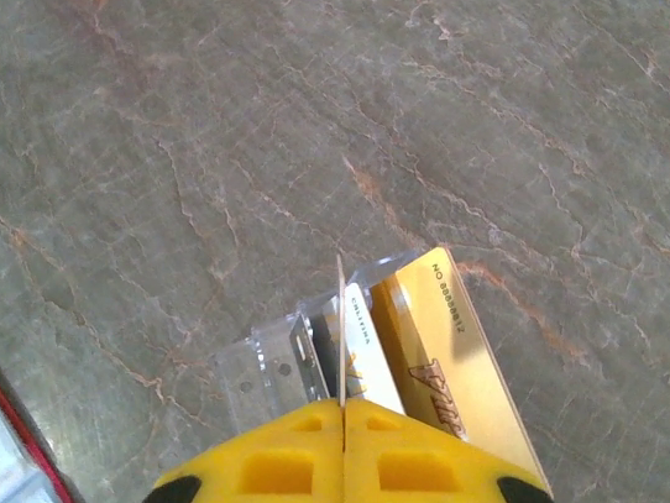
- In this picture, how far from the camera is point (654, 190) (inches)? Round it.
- 11 inches from the camera.
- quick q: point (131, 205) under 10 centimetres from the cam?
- No.
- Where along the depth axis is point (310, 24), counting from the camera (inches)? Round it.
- Maybe 13 inches.
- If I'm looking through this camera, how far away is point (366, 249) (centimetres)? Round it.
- Approximately 28 centimetres.
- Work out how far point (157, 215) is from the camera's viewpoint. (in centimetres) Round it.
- Maybe 29 centimetres.
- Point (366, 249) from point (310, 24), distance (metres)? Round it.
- Straight line: 0.17 metres.
